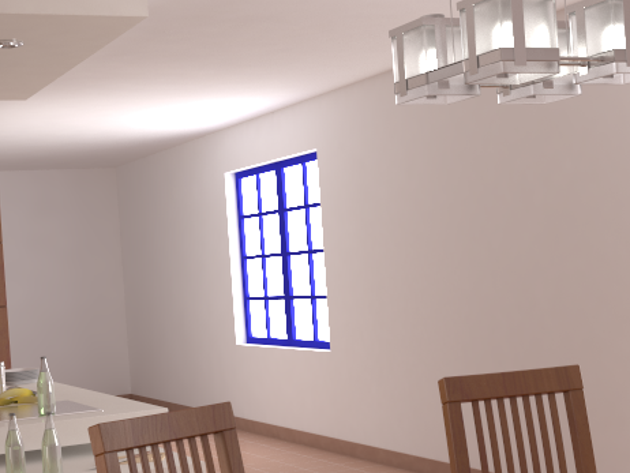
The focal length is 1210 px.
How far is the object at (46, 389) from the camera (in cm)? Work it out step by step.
Edges: (41, 356), (47, 415)
Real size ≈ 23.8 cm
Size in the image = √((47 - 41)² + (415 - 356)²) = 59 px
Distance = focal length × real size / size in the image = 1210 × 23.8 / 59 = 488.1 cm
